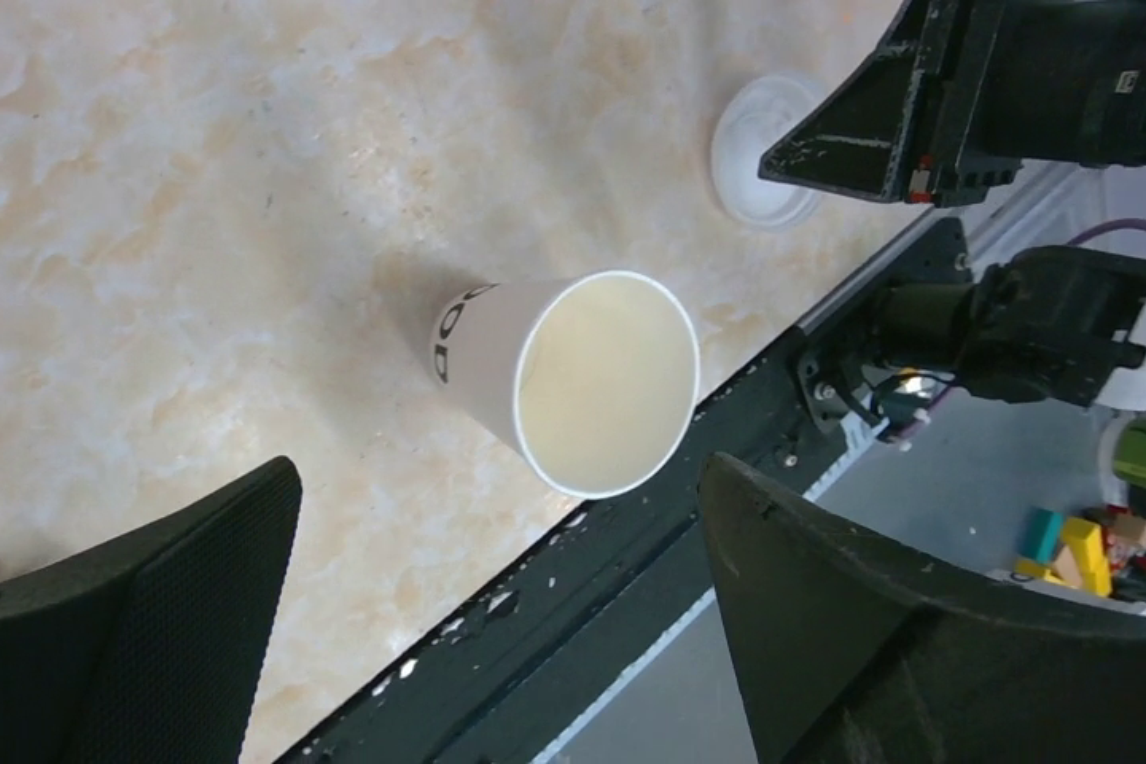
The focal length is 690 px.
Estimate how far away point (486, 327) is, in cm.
27.8
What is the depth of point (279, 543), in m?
0.13
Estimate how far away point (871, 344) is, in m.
0.48
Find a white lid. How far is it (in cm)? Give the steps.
Pixel: (771, 206)
Endpoints: (763, 228), (768, 75)
Span in pixels = √((768 - 763)² + (228 - 75)²) = 153 px
Real span ≈ 9.1 cm
Distance = focal length × real span / span in pixels = 690 × 9.1 / 153 = 41.0 cm
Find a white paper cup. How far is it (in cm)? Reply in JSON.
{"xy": [564, 357], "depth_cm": 34.5}
